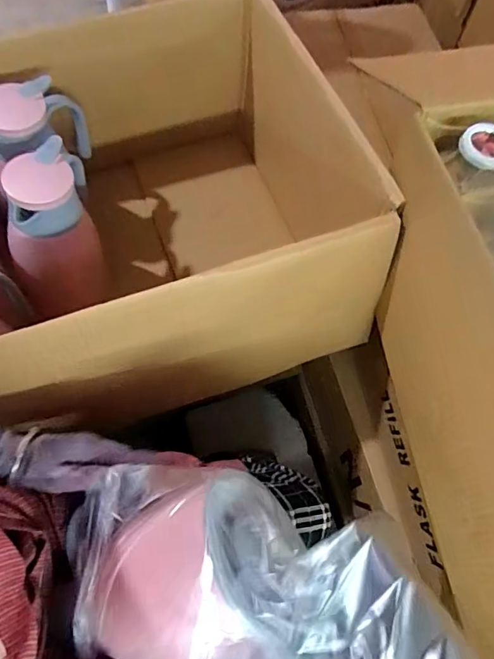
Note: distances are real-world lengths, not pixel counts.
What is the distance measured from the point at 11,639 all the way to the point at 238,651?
0.533 feet

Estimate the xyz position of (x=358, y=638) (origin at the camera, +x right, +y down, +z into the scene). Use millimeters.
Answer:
(86, 242, 362)

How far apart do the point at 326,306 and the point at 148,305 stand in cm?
23.4

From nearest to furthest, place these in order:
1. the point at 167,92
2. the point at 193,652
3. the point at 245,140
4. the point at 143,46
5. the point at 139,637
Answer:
1. the point at 193,652
2. the point at 139,637
3. the point at 143,46
4. the point at 167,92
5. the point at 245,140

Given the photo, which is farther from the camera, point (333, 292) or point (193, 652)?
point (333, 292)

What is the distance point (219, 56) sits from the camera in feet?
2.65

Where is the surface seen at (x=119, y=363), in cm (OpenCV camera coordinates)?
(-15.2, 4.2, 55.0)

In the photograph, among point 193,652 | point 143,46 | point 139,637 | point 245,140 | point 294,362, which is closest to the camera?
point 193,652

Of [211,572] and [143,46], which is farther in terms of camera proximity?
[143,46]

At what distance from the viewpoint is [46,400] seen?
54.8 cm

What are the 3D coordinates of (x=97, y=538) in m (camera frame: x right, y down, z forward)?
(-0.138, 0.193, 0.417)

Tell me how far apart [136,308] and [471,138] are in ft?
1.31

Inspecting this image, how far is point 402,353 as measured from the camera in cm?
60.8

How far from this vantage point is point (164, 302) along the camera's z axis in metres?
0.51

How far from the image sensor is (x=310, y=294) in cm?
59.4

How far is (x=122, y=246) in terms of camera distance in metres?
0.83

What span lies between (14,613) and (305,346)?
0.45 m

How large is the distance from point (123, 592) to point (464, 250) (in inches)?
18.54

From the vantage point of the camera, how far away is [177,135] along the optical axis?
0.91m

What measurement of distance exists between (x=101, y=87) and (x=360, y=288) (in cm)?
54.7

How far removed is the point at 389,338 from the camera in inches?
24.52

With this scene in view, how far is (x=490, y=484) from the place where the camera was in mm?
464

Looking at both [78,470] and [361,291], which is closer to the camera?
[78,470]
